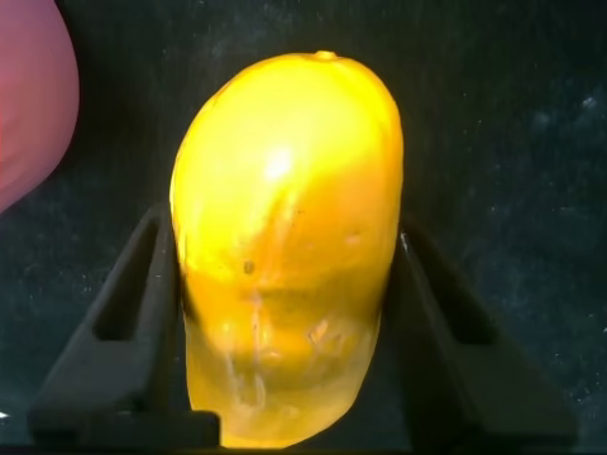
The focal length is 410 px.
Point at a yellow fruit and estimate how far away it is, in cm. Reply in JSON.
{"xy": [290, 175], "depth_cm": 8.6}
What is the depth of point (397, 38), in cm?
11.0
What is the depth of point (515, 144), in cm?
12.3
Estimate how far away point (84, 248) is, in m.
0.136
